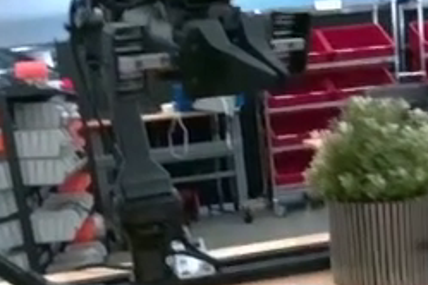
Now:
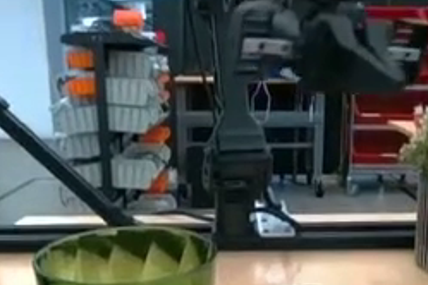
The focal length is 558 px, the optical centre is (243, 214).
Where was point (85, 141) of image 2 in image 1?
[0, 199]
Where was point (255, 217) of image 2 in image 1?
[172, 260]
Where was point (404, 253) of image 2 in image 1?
[323, 274]
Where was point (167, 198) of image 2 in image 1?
[96, 245]
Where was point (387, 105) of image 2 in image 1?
[300, 125]
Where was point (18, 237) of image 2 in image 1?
out of view
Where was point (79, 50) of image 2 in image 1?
out of view
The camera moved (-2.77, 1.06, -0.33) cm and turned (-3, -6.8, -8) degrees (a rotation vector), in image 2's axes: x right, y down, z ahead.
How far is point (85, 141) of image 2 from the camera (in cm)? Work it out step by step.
Same point in image 1: (0, 199)
Lens distortion: small
Without the rotation = (0, 199) rotated by (3, 6.8, 8) degrees = (80, 143)
Shift in x = 80 - 85 = -5 px, too small to triangulate
Depth by eye: about 271.3 cm
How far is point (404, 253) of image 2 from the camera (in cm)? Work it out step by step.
Same point in image 1: (323, 274)
Lens distortion: small
Without the rotation = (323, 274) rotated by (3, 6.8, 8) degrees = (384, 261)
Shift in x = 384 - 404 = -20 px
Pixels from centre = 384 - 243 = 141 px
Depth = (focal length * move right - pixels from centre * move ahead) / shift = (558 * (-2.77) - 141 * (-0.33)) / (-20) = (-1545.66 - (-46.53)) / (-20) = -1499.13 / (-20) = 75.0 cm
